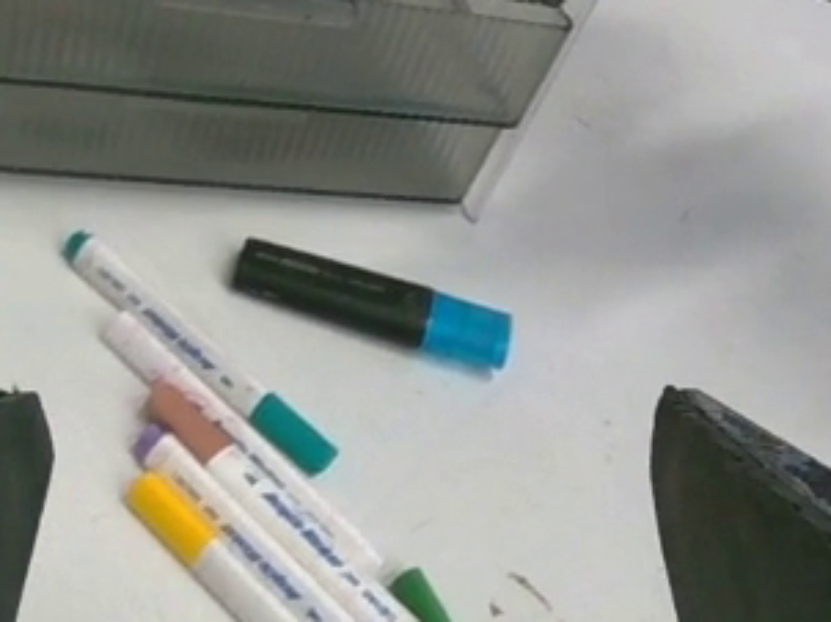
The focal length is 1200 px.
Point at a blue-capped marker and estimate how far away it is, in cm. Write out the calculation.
Pixel: (400, 312)
Edges: (237, 259), (509, 347)
Apparent size = sqrt((509 - 237)^2 + (347 - 259)^2) = 286 px
Actual size: about 10.6 cm
Distance from the camera = focal length * actual size / apparent size = 1200 * 10.6 / 286 = 44.5 cm
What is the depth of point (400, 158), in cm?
47.9
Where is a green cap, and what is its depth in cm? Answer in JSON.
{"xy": [408, 587], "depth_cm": 37.5}
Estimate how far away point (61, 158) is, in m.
0.438
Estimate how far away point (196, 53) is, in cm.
41.7
